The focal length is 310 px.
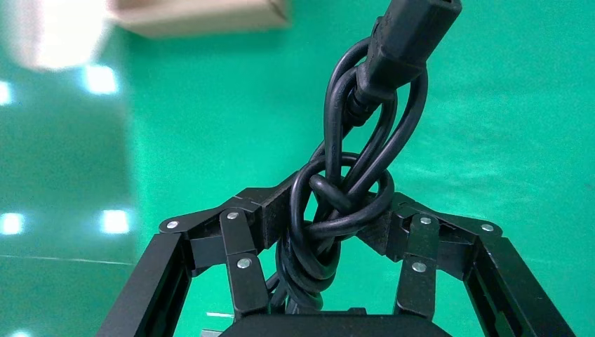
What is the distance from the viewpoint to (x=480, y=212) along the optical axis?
284 mm

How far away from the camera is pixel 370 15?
27.8cm

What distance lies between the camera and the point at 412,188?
0.29 meters

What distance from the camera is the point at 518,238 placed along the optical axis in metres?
0.28

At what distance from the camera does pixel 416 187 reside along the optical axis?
0.966ft
